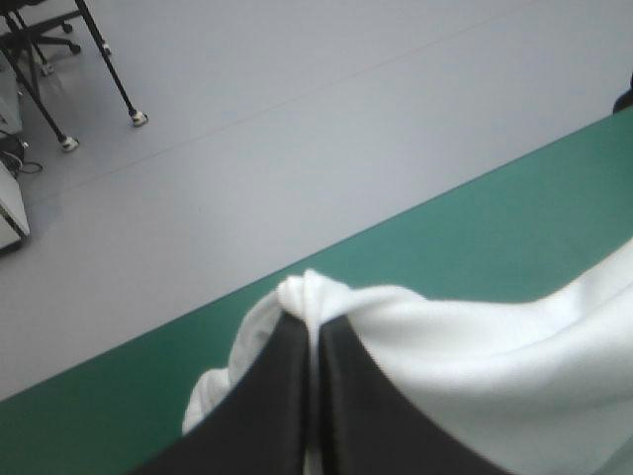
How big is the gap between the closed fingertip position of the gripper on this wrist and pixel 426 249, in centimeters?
56.5

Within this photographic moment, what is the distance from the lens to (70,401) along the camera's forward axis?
1.937 feet

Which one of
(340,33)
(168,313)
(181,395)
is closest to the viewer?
(181,395)

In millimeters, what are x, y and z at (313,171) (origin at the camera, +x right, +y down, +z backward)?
(2, -182, -2135)

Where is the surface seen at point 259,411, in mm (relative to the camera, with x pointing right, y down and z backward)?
(-8, 30, -74)

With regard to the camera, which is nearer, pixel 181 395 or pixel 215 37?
pixel 181 395

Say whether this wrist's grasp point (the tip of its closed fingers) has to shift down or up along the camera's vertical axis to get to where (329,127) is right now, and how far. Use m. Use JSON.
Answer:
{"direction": "up", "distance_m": 0.445}

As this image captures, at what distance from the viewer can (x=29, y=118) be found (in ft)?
9.812

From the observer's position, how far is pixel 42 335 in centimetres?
177.5

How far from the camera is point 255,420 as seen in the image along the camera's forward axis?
7.1cm

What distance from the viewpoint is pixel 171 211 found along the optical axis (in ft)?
7.068

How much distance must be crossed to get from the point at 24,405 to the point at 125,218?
5.472 ft

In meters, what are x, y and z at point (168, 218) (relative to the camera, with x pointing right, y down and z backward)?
(-0.623, 0.021, -2.124)

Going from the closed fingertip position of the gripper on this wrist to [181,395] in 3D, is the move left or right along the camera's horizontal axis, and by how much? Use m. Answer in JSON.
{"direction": "left", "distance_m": 0.154}

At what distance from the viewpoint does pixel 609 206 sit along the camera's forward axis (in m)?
0.666

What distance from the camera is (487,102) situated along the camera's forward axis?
2211 mm

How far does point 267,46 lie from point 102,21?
155.4 centimetres

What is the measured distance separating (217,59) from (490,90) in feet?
5.490

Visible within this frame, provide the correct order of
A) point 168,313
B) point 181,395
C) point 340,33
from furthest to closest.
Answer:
point 340,33 → point 168,313 → point 181,395

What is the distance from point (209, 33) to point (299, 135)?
1455 millimetres

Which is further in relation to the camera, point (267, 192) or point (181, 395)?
point (267, 192)

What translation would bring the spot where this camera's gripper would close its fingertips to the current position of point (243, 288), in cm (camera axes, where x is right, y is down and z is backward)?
(-9.6, 7.2, -55.0)

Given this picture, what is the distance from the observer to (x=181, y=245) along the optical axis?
1986 mm

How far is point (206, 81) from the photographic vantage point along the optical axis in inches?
114.90

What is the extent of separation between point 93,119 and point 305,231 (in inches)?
66.74

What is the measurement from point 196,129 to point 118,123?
1.748 feet

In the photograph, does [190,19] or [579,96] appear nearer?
[579,96]
